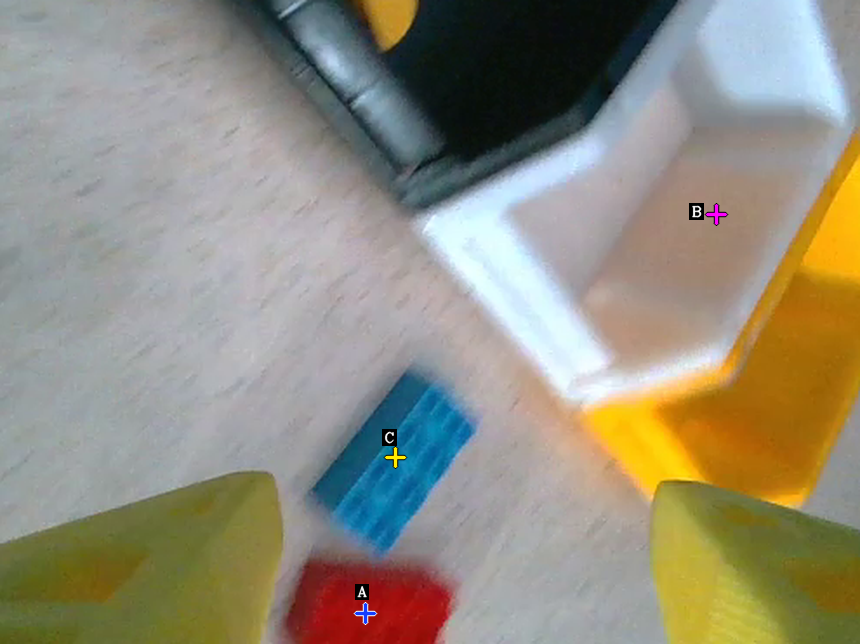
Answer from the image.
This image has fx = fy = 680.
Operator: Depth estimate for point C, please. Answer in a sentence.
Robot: Seen from the camera, point C lies at a depth of 252 mm.
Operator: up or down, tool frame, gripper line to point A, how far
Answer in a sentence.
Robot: To line the gripper up with point A in its own frame, it must move 156 mm down.
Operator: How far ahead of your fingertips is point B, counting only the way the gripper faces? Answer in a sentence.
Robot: Looking down the gripper's axis, the fingertips are behind point B by 225 mm.
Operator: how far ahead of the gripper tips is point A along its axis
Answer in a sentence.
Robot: The along-axis distance from the fingertips to point A works out to 96 mm.
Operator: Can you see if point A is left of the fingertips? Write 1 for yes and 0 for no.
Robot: 1
